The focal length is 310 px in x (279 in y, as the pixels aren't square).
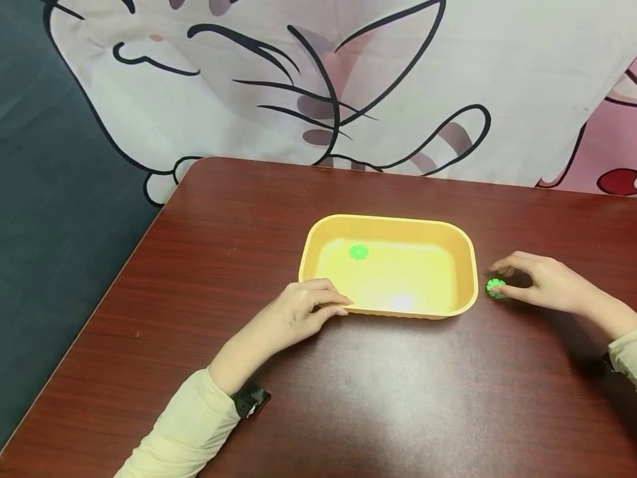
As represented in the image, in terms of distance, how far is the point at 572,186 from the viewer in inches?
21.20

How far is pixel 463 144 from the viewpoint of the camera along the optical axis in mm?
515

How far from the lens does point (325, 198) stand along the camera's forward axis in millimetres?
599

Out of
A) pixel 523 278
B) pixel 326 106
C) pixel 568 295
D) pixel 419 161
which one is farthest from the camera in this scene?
pixel 419 161

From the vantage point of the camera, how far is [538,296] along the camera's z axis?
37.3 centimetres

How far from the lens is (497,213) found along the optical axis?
1.753ft

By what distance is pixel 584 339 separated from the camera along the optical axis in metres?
0.402

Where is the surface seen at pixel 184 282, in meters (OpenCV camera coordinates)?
(-0.205, 0.075, 0.514)

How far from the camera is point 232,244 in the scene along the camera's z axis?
0.548 meters

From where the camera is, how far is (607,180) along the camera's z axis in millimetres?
510

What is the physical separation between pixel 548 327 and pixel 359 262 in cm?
30.3

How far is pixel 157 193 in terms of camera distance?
608 millimetres

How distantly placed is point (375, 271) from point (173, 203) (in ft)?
1.329

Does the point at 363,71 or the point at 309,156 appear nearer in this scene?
the point at 363,71

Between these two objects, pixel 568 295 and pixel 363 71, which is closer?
pixel 568 295

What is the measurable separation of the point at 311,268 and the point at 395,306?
0.459 ft

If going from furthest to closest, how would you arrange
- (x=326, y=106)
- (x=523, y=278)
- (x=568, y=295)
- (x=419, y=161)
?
(x=419, y=161) > (x=326, y=106) > (x=523, y=278) > (x=568, y=295)

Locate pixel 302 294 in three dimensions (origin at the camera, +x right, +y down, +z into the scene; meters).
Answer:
(-0.017, 0.069, 0.351)

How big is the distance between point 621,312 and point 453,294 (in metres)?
0.196

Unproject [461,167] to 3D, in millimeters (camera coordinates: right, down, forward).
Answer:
(273, -153, 559)

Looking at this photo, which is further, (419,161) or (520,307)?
(419,161)

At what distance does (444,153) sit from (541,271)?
28.6 cm

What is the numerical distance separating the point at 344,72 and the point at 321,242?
0.285m
